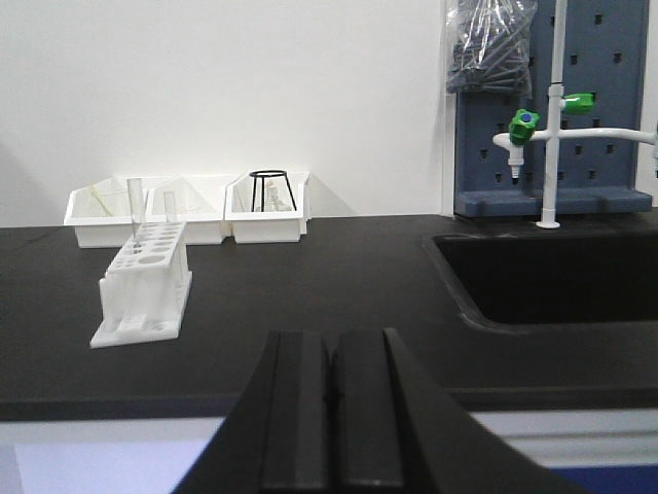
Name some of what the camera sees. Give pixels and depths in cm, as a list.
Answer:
- green-handled tap [550, 124]: 101.0 cm
- sink [555, 272]: 101.2 cm

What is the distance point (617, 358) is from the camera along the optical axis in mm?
538

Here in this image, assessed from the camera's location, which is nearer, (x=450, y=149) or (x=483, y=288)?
(x=483, y=288)

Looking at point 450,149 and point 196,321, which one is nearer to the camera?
point 196,321

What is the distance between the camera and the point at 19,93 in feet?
3.858

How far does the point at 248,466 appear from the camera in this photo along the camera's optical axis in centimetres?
7.3

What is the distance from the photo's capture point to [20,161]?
121.5 centimetres

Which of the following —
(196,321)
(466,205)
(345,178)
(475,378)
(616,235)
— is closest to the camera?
(475,378)

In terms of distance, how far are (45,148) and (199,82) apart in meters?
0.399

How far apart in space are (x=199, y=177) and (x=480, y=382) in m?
0.887

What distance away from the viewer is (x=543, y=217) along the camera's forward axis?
41.73 inches

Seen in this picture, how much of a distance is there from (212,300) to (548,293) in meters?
0.669

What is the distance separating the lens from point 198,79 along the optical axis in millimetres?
1165

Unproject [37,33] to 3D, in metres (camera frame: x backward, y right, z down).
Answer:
(-1.143, -0.645, -0.438)

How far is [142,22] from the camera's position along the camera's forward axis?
3.724 ft

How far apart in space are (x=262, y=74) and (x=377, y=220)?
1.387 ft

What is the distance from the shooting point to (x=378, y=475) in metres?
0.077

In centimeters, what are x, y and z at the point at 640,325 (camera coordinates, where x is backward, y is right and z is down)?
(-60.6, 36.6, 11.2)
